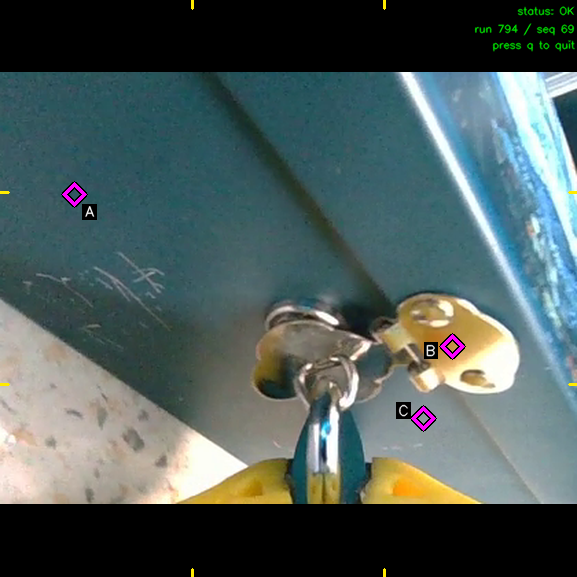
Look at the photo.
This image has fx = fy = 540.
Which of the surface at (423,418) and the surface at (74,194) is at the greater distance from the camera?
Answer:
The surface at (423,418).
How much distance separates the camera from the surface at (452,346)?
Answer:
6.7 cm.
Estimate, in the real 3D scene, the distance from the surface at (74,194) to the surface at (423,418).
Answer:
6.6 cm.
